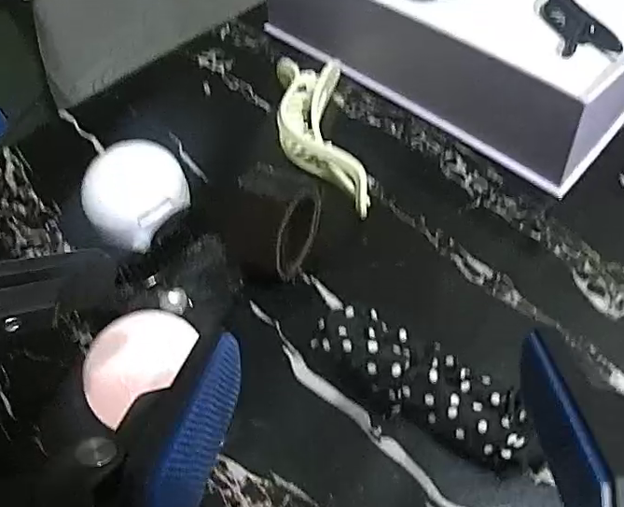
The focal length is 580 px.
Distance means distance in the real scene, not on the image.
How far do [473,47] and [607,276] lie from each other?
12.2cm

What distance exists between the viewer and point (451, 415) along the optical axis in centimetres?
18.6

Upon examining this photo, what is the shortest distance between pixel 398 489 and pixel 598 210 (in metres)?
0.162

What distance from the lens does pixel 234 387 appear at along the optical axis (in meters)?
0.121

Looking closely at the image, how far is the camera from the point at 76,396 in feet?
0.731

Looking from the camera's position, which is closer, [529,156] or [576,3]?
[529,156]

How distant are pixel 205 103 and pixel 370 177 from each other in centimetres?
11.5

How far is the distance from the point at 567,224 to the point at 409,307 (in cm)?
8.8

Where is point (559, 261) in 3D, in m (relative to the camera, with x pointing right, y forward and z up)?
(0.109, 0.239, -0.005)

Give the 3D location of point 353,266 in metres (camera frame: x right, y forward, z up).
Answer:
(0.018, 0.249, -0.006)

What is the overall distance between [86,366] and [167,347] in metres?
0.034

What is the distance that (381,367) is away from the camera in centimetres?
19.2

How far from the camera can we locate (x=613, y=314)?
220 mm

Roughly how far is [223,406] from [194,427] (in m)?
0.016

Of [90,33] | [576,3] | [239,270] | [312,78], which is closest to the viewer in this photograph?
[239,270]

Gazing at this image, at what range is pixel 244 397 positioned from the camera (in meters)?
0.218

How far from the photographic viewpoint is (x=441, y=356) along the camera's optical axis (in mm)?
198

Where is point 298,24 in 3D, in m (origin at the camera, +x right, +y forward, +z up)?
(-0.011, 0.341, 0.142)

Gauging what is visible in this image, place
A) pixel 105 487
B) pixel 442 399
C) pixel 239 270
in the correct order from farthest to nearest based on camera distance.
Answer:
pixel 239 270, pixel 442 399, pixel 105 487

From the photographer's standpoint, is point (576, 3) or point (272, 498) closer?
point (272, 498)

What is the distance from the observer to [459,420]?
0.185m

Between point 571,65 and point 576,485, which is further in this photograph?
point 571,65

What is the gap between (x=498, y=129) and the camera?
26.8 cm
